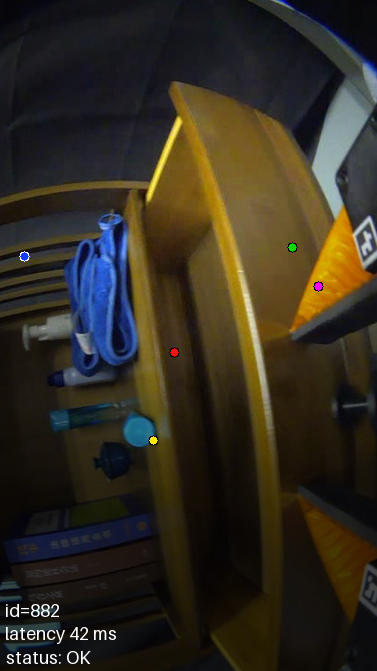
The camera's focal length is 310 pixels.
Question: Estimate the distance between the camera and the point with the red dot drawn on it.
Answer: 0.439 m

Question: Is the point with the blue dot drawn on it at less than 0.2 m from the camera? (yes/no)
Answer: no

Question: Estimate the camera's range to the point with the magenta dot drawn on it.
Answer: 0.116 m

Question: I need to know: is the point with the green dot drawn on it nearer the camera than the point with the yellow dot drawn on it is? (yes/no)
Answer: yes

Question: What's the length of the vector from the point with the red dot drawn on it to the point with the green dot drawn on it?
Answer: 0.304 m

